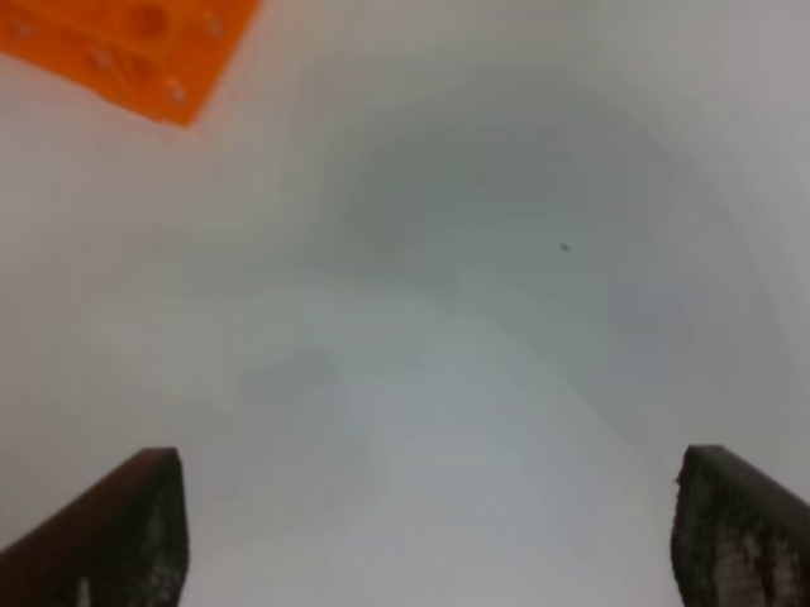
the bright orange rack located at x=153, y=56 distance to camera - 28.9 centimeters
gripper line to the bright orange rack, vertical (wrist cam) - 4.8 centimeters up
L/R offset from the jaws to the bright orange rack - 9.1 centimeters to the left
